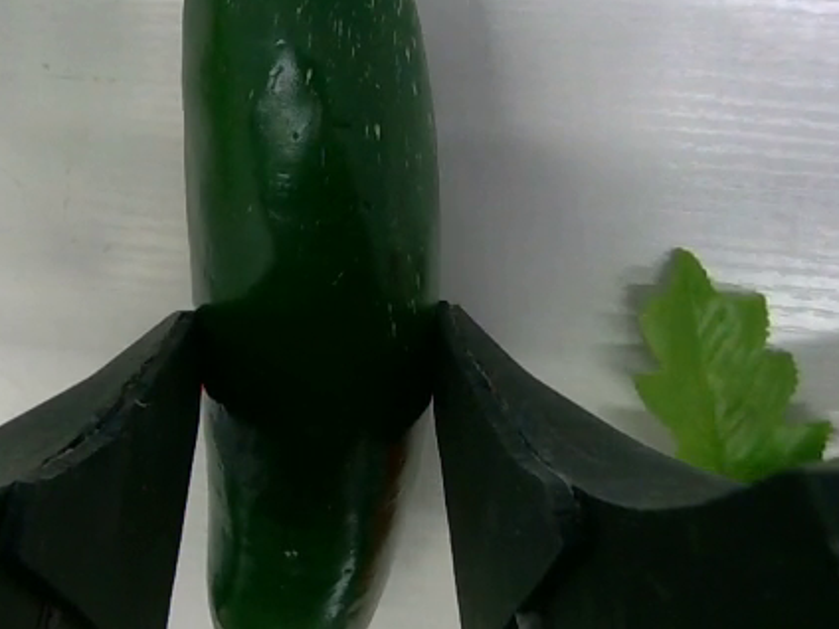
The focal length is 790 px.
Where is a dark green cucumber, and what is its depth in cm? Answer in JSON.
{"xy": [309, 113], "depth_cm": 11.6}
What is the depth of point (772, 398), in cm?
15.1
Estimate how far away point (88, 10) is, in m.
0.178
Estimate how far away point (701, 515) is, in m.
0.042
